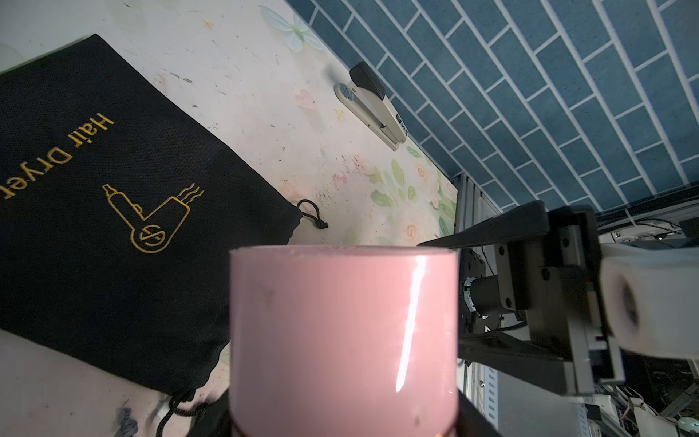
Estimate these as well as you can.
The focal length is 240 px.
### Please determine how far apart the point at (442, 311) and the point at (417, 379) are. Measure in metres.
roughly 0.018 metres

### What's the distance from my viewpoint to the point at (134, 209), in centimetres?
roughly 20.2 centimetres

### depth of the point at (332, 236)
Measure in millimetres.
roughly 325 millimetres

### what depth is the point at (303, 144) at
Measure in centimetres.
roughly 34.5 centimetres

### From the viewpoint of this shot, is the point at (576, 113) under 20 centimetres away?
no

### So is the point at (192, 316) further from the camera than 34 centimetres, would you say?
no

